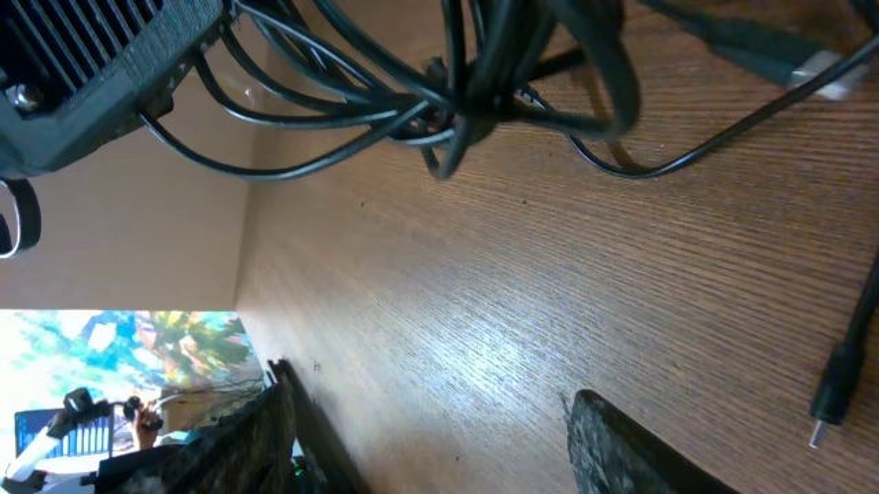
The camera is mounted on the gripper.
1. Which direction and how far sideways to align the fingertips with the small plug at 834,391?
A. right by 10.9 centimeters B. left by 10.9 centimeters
A.
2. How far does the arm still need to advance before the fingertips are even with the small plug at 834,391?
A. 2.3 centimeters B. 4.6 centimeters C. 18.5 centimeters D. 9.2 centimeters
A.
